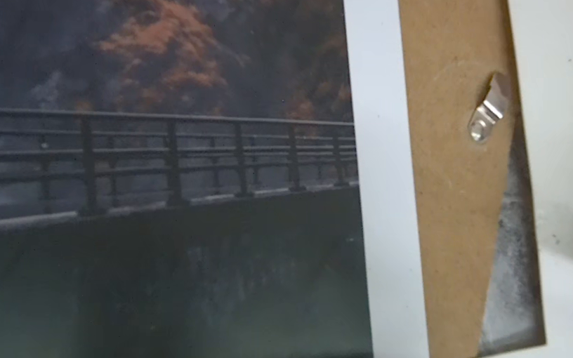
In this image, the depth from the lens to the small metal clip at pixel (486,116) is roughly 13.7 centimeters.
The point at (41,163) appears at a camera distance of 10.3 centimeters.
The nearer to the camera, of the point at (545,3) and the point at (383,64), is the point at (383,64).
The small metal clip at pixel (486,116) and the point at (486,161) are 1.3 centimeters apart.
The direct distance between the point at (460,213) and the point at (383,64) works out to 4.5 centimeters.
